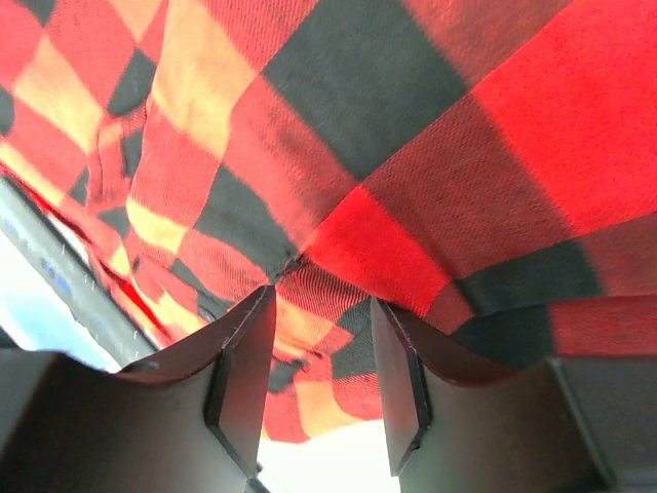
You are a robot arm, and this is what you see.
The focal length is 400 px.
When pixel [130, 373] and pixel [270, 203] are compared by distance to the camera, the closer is pixel [130, 373].
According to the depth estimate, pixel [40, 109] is 20.2 centimetres from the camera.
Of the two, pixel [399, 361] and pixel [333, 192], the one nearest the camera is pixel [399, 361].
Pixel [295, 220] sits 13.7 centimetres from the camera.
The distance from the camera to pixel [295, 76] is 10.8 centimetres.
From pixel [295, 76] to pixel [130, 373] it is 8.2 centimetres.
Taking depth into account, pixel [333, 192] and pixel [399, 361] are 5.3 centimetres apart.
